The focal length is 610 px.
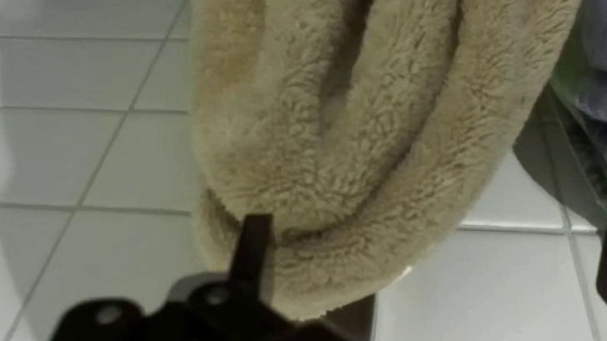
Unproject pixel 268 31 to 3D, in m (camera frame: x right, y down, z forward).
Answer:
(-0.011, -0.045, 0.199)

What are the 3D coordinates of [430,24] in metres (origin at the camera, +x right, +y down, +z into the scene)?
(0.040, -0.046, 0.192)

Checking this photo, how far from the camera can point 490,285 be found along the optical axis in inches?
9.81

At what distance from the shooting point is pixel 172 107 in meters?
0.35

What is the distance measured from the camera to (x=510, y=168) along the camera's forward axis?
29.7cm

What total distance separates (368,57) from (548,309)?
0.13 m

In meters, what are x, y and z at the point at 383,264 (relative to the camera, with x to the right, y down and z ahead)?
(0.023, 0.028, 0.177)

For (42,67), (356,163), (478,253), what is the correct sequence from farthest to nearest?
(42,67) > (478,253) > (356,163)

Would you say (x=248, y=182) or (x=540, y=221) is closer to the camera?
(x=248, y=182)

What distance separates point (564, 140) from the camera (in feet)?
1.01

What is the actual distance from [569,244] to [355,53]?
0.14 meters

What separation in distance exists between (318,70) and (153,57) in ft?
0.73

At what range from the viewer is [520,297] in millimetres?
244

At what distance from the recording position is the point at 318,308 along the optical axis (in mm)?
189

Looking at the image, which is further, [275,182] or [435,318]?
[435,318]

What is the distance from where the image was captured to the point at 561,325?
0.768ft

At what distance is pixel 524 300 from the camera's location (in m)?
0.24

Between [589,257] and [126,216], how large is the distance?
209 mm

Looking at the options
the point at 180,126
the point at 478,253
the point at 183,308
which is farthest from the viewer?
the point at 180,126

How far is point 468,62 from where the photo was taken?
0.626ft

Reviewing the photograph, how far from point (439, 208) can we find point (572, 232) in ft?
0.39

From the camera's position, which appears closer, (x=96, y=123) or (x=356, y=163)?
(x=356, y=163)

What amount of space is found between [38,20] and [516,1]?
0.34 metres
